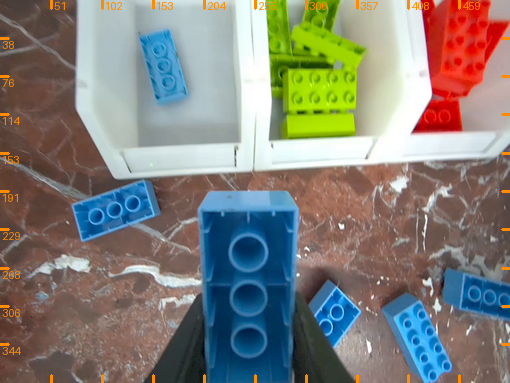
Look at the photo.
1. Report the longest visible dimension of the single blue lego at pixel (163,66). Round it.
7 cm
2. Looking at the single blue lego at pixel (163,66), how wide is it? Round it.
3 cm
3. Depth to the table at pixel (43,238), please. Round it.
22 cm
